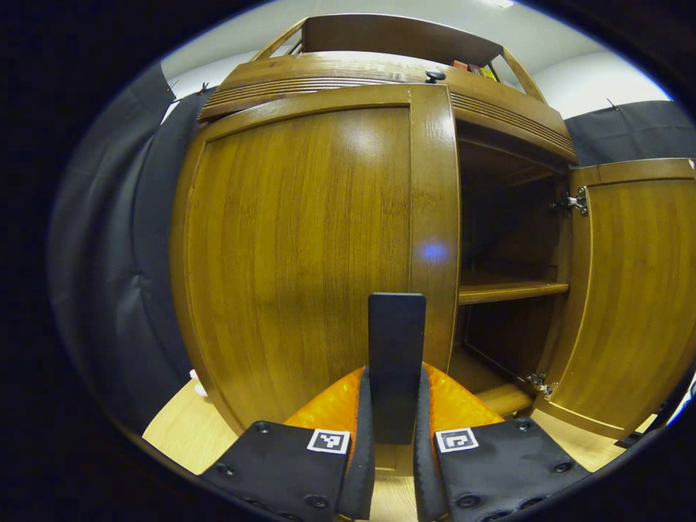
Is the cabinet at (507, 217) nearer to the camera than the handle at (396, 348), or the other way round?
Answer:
the handle
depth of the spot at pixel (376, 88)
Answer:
0.141 meters
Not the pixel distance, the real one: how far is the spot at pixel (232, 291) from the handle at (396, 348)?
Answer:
0.136 meters
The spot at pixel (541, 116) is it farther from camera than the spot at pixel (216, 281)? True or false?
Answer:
true
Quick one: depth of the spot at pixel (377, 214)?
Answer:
0.156 meters
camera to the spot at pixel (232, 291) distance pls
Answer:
0.171 meters
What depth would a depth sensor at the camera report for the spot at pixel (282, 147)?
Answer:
0.158 meters
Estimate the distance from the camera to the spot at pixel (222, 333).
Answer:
0.175 meters
